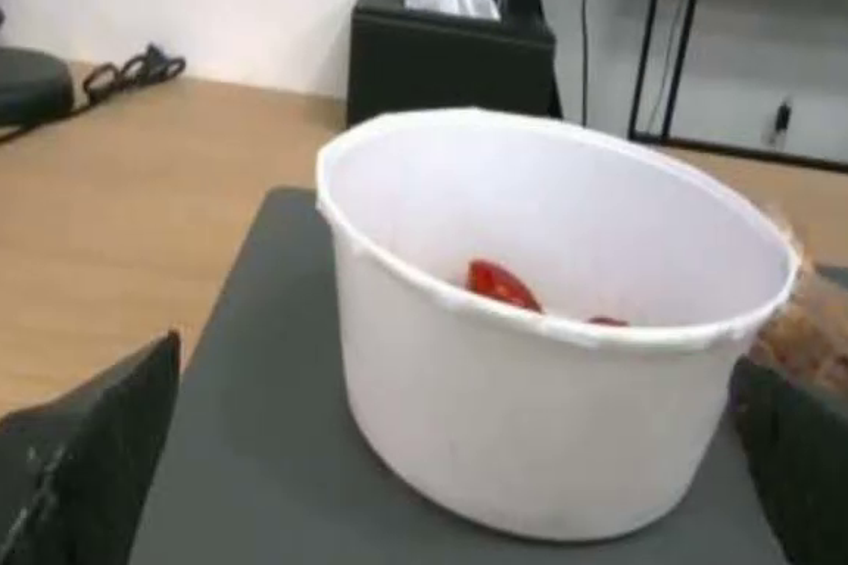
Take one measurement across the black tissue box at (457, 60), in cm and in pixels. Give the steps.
True size ~ 19.5 cm
Opposite edges: (350, 56), (552, 65)
Size in pixels = sqrt((552 - 350)**2 + (65 - 56)**2) = 202 px
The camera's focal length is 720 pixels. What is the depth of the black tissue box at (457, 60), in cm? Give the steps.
Depth = focal length * true size / size in pixels = 720 * 19.5 / 202 = 69.5 cm
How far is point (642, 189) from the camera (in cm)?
42.1
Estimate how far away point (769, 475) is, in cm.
11.3
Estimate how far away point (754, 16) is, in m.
2.91
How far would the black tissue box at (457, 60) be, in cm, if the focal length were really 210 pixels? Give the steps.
Depth = focal length * true size / size in pixels = 210 * 19.5 / 202 = 20.3 cm
